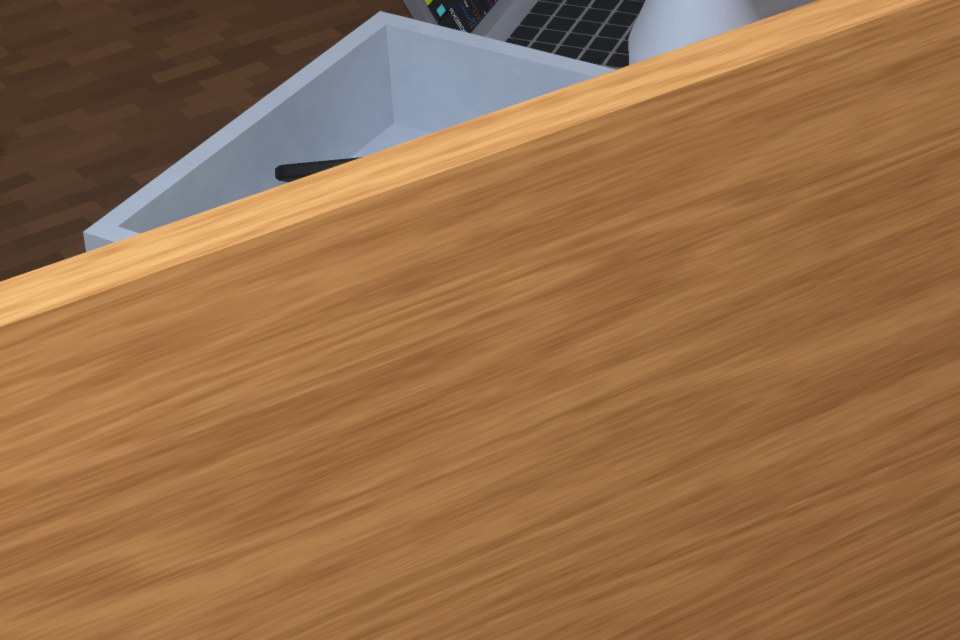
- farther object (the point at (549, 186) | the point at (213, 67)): the point at (213, 67)
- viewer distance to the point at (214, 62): 1.74 m
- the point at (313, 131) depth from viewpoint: 1.58 m
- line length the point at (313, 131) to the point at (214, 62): 0.20 m
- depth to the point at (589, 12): 1.75 m
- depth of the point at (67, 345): 0.66 m
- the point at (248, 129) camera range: 1.51 m
